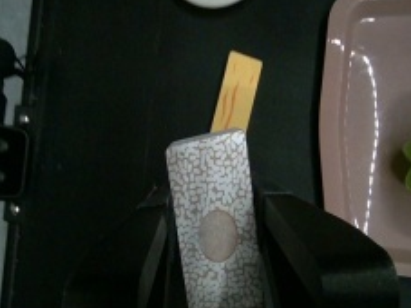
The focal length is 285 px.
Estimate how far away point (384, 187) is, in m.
0.206
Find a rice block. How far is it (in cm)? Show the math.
Pixel: (216, 252)
Edges: (179, 238), (254, 227)
Size in pixels = √((254 - 179)² + (238 - 227)²) = 76 px
Real size ≈ 3.2 cm
Depth = focal length × real size / size in pixels = 285 × 3.2 / 76 = 12.0 cm
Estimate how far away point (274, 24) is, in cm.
24.6
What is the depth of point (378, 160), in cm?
20.9
